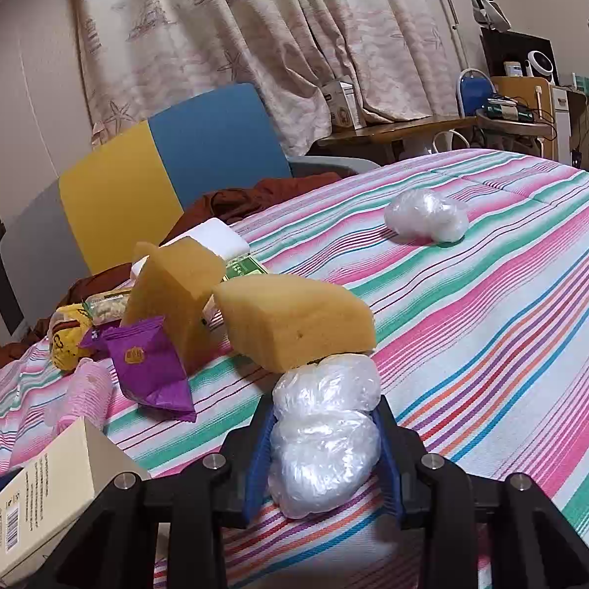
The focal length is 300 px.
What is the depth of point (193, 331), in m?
0.16
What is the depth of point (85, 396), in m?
0.15
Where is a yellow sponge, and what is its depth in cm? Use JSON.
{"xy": [293, 328], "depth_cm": 12.8}
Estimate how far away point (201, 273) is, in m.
0.16
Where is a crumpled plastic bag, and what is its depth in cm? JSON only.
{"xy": [323, 431], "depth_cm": 9.7}
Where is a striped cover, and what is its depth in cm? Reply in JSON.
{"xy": [550, 323], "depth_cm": 13.2}
